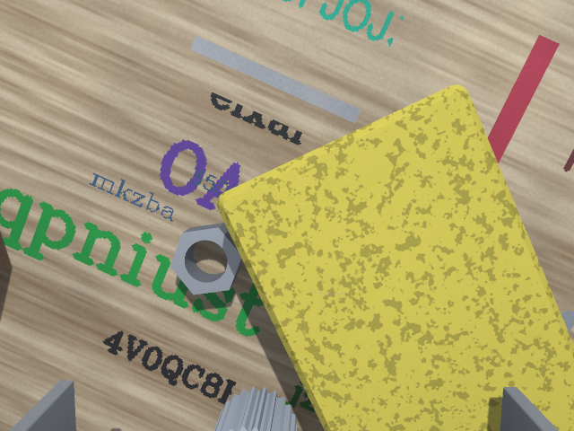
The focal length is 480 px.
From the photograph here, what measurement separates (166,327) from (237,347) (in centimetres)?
2.4

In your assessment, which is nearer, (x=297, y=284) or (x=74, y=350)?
(x=297, y=284)

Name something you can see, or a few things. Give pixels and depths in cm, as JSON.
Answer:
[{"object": "nut", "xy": [191, 268], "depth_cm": 14.8}, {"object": "sponge", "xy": [404, 277], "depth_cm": 11.9}]

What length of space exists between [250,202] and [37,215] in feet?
0.265

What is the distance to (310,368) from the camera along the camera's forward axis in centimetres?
12.4

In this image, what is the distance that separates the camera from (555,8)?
0.452 ft

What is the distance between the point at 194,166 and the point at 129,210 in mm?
25

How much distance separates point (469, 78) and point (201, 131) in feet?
0.269

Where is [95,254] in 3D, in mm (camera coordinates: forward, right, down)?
(156, -62, 13)

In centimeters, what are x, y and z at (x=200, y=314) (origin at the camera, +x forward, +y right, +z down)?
(15.7, -2.8, 3.2)

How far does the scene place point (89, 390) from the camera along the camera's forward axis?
0.534 feet

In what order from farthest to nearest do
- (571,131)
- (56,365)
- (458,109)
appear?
(56,365) > (571,131) > (458,109)

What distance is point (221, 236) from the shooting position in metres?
0.142

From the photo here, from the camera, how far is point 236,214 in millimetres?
120

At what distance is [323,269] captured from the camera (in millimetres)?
120

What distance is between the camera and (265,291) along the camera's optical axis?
0.122m

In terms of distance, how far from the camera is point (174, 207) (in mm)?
153

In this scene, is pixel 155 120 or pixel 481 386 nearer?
pixel 481 386
